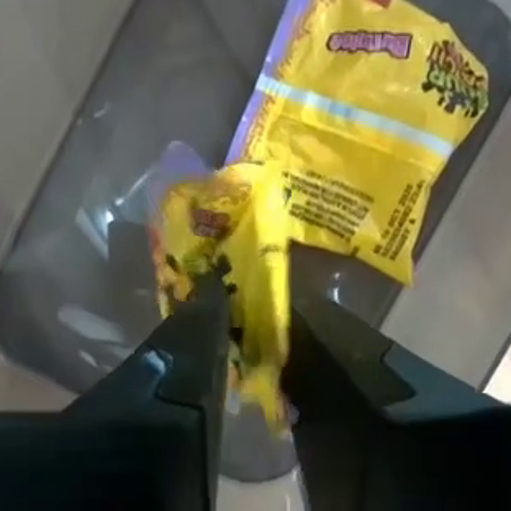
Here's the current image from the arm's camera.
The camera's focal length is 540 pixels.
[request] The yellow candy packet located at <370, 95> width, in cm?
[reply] 6.0 centimetres
